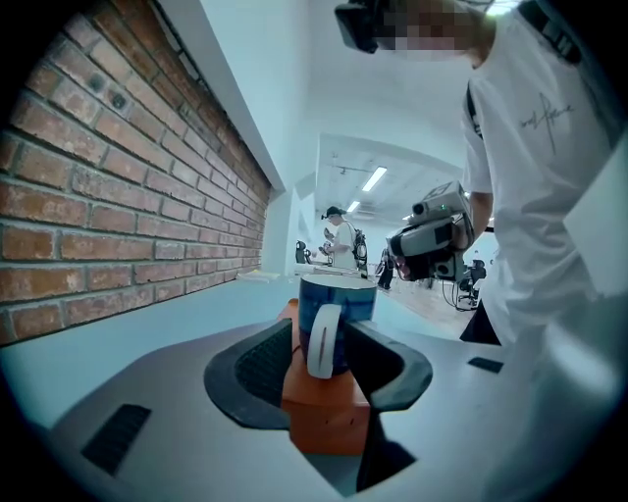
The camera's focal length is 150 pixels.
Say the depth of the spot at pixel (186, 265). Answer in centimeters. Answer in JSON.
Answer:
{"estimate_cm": 39.1}
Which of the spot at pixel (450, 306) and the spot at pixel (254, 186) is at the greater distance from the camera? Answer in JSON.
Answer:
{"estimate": "spot at pixel (450, 306)"}
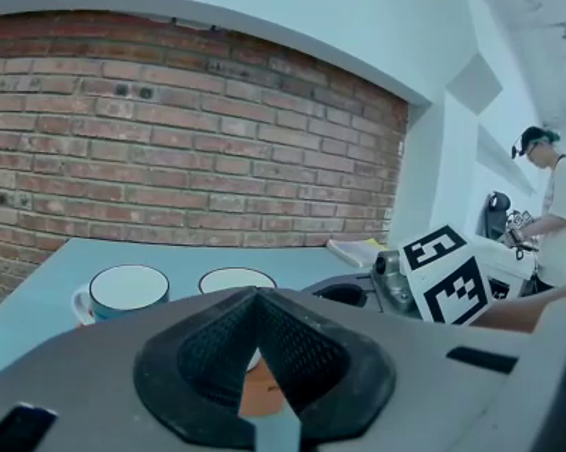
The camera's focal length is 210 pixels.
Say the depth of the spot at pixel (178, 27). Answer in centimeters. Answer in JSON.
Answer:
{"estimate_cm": 39.5}
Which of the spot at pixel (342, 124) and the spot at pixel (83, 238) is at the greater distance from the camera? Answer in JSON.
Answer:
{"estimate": "spot at pixel (342, 124)"}
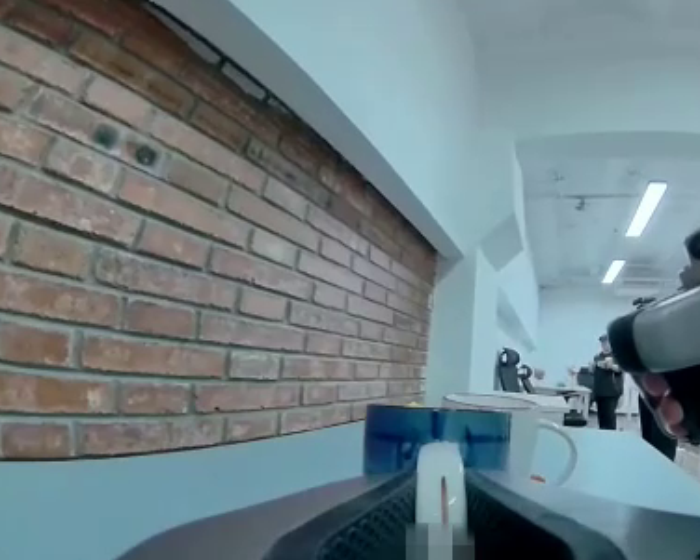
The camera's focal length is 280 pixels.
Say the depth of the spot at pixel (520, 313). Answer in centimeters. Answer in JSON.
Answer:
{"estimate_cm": 230.6}
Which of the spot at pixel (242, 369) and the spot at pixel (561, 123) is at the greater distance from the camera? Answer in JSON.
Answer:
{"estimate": "spot at pixel (561, 123)"}
